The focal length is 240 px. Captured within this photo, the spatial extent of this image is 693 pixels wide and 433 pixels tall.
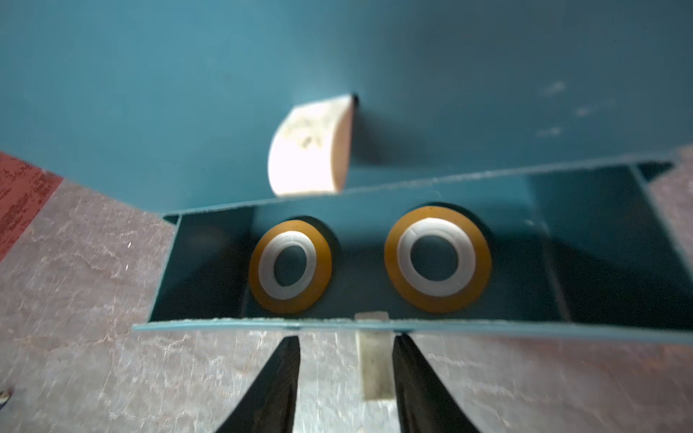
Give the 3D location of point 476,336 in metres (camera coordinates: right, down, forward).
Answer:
(0.102, 0.089, 0.185)

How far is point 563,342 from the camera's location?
0.173m

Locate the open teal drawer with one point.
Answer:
(224, 324)

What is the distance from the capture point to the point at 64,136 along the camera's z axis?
6.4 cm

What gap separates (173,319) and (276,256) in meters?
0.060

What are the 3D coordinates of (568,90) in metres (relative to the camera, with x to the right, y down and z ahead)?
(0.044, -0.022, 0.047)

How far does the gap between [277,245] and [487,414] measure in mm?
181

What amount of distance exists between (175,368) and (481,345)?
0.278m

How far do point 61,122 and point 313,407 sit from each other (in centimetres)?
22.1

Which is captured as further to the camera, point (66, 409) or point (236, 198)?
point (66, 409)

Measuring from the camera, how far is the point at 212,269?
13.6 cm

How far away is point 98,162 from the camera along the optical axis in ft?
0.240

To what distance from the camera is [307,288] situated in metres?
0.143

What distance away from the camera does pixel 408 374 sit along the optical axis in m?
0.075

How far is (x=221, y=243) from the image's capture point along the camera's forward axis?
14.3 cm

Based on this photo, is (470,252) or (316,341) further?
(316,341)

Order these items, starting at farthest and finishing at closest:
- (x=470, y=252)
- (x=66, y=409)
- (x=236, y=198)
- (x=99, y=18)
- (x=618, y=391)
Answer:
(x=66, y=409), (x=618, y=391), (x=470, y=252), (x=236, y=198), (x=99, y=18)

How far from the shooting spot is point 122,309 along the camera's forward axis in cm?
28.1
